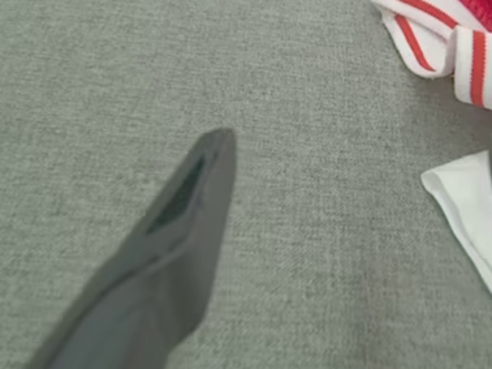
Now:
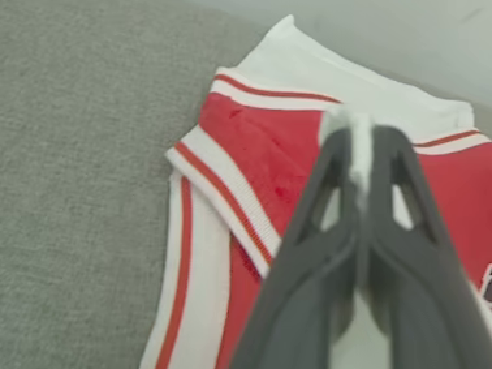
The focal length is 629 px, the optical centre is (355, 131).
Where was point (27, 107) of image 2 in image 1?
out of view
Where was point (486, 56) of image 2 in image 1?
out of view
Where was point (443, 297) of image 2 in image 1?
on the gripper
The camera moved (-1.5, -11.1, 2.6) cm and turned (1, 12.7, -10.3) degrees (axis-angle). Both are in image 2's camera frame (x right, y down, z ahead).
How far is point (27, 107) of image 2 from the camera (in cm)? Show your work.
Match in image 1: out of view, so can't triangulate
Depth ~ 23.9 cm
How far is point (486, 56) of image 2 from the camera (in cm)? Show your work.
Match in image 1: out of view, so can't triangulate
Depth ~ 58.0 cm
